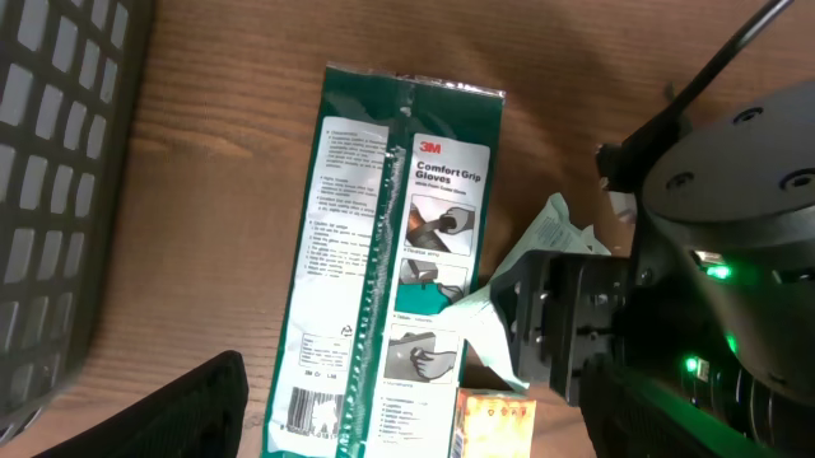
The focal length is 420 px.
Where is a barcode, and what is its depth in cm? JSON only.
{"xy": [315, 406], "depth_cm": 27.9}
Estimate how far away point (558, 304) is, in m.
0.18
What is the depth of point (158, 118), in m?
0.30
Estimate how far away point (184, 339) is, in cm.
28.8
